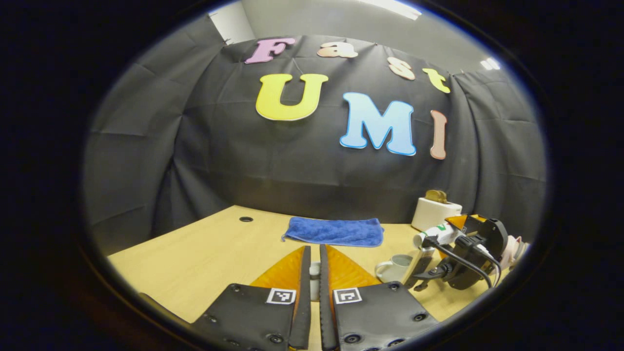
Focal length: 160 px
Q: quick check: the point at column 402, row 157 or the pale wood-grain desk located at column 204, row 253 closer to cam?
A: the pale wood-grain desk located at column 204, row 253
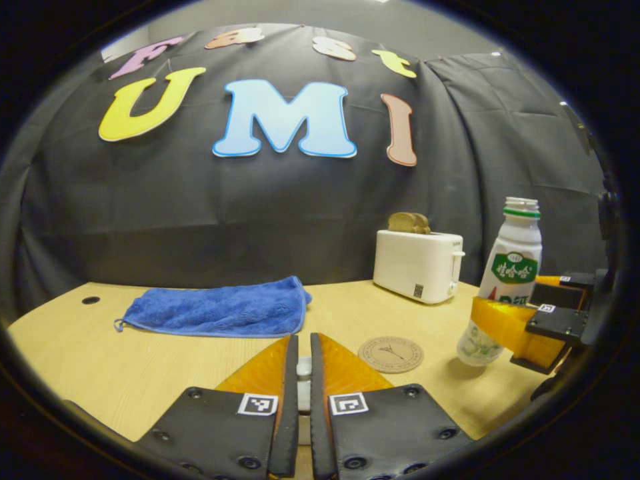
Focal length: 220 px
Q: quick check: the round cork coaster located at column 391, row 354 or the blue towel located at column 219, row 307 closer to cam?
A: the round cork coaster
